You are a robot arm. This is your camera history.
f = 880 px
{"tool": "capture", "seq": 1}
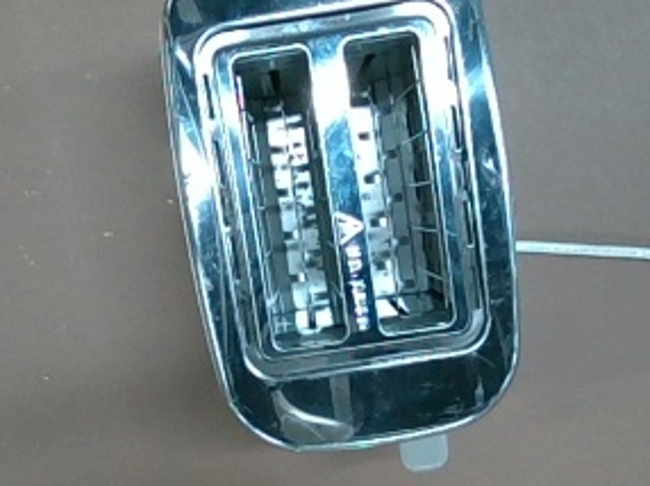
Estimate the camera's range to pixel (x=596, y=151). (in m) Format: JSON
{"answer_m": 0.600}
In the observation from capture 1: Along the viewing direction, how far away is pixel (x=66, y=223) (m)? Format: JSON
{"answer_m": 0.593}
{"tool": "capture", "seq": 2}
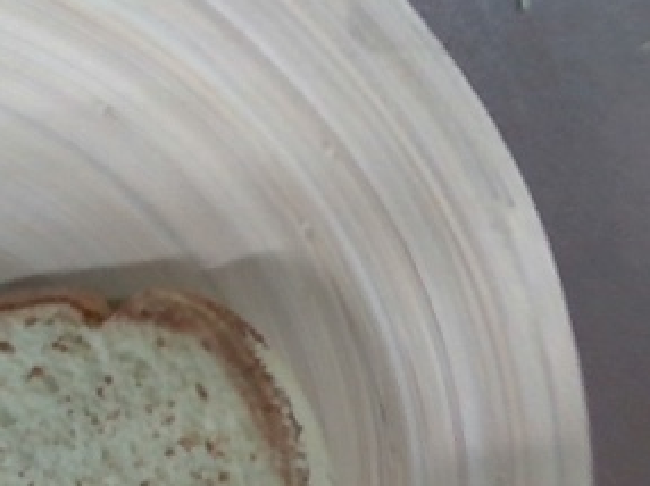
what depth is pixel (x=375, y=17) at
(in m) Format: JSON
{"answer_m": 0.175}
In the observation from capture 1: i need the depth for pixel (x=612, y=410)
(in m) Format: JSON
{"answer_m": 0.608}
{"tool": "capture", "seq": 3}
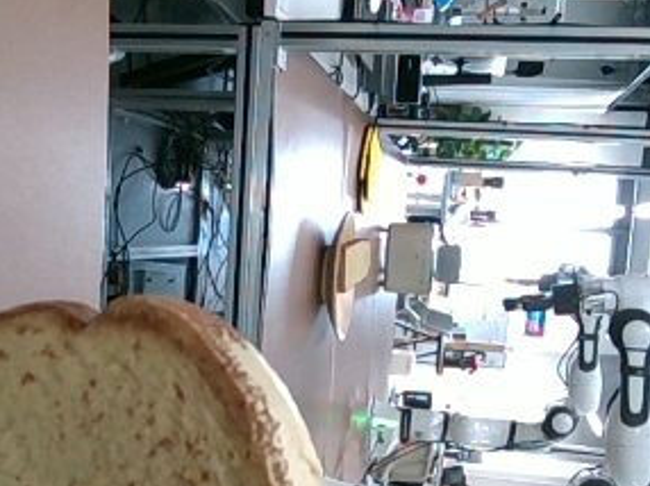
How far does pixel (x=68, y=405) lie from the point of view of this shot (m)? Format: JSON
{"answer_m": 0.152}
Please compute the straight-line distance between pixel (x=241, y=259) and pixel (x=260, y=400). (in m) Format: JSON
{"answer_m": 1.315}
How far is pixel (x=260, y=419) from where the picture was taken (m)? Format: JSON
{"answer_m": 0.142}
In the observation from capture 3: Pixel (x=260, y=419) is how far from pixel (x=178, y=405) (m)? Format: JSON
{"answer_m": 0.015}
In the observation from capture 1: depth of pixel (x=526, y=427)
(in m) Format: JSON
{"answer_m": 0.607}
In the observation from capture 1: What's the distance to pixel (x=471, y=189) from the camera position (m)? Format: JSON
{"answer_m": 0.420}
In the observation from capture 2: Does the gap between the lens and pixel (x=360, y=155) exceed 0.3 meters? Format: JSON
{"answer": false}
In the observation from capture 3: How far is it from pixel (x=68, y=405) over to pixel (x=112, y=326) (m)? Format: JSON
{"answer_m": 0.016}
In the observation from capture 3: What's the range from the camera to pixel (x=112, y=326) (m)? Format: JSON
{"answer_m": 0.151}
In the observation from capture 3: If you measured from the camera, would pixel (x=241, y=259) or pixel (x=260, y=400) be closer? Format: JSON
{"answer": "pixel (x=260, y=400)"}
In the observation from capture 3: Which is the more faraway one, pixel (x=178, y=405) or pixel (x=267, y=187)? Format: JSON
{"answer": "pixel (x=267, y=187)"}
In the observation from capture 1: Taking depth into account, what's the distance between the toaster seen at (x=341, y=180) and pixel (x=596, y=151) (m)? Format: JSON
{"answer_m": 0.248}
